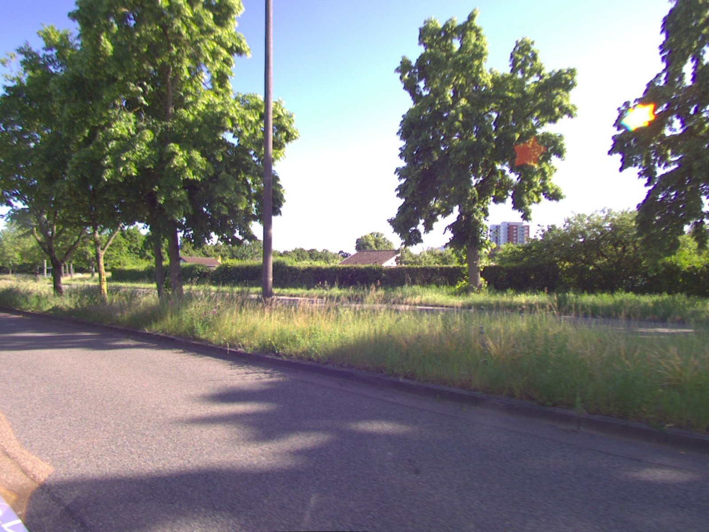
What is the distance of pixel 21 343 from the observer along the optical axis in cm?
941

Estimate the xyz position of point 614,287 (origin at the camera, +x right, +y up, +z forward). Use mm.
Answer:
(13912, -1144, 24647)

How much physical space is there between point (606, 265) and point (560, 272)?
6.17 meters

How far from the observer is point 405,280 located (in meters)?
32.5

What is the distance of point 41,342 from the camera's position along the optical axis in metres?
9.59

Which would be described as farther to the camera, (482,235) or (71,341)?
(482,235)

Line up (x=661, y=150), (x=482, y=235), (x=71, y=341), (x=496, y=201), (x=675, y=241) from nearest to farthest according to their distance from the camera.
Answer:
(x=71, y=341) < (x=675, y=241) < (x=661, y=150) < (x=482, y=235) < (x=496, y=201)

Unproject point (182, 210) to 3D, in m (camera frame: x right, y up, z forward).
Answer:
(-4.31, 1.35, 10.81)

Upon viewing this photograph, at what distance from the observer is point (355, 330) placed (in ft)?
22.8

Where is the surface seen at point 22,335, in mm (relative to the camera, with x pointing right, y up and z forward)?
(-8351, -1698, 10611)

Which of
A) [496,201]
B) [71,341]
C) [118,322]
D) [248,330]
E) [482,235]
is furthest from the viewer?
[496,201]

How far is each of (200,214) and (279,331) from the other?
5.93 m

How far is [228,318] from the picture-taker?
29.8 feet

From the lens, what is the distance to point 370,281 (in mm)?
33804

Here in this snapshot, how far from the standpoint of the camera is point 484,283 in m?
24.1

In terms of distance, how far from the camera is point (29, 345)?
9193 mm

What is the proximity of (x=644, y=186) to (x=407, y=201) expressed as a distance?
407 inches

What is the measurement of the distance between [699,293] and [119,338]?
2530 cm

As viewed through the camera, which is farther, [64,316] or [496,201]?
[496,201]

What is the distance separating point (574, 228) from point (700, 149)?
10.0 meters

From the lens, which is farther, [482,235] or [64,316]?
[482,235]

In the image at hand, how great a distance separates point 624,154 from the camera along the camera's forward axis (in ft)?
59.9

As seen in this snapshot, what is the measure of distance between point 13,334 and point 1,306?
8949 millimetres
